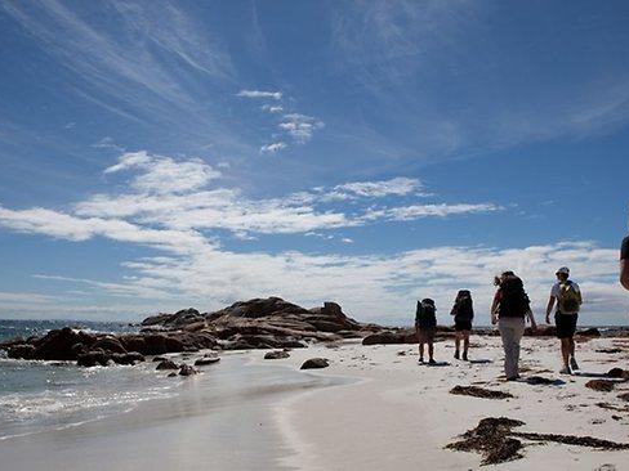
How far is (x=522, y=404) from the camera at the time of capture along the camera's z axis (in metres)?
7.83

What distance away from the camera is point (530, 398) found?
8.29m

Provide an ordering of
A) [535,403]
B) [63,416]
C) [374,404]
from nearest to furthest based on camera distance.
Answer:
[535,403], [374,404], [63,416]

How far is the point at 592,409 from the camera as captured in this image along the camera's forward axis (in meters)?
7.02

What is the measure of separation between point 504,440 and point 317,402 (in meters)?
5.25

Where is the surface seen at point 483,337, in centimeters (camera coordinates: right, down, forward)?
(931, 564, 3243)

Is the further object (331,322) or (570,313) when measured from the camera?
(331,322)

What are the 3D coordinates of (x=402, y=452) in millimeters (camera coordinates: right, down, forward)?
(873, 2146, 5879)

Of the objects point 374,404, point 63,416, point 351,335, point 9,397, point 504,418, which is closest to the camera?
point 504,418

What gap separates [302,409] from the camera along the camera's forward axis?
9622mm

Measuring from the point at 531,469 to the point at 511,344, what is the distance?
626cm

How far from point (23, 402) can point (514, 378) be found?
1053 centimetres

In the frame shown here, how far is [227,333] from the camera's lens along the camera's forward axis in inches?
1742

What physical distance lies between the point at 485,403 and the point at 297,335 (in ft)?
118

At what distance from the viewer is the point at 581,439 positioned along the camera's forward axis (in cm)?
548

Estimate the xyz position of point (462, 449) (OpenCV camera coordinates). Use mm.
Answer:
(1416, 2061, 5678)

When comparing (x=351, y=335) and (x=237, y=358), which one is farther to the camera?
(x=351, y=335)

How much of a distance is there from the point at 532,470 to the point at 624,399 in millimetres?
3603

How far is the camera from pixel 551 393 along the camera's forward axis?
8.56 metres

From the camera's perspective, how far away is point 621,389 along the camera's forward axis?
27.4 feet

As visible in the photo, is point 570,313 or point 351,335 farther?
point 351,335

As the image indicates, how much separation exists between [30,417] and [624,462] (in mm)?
10100

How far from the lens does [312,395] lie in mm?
11420
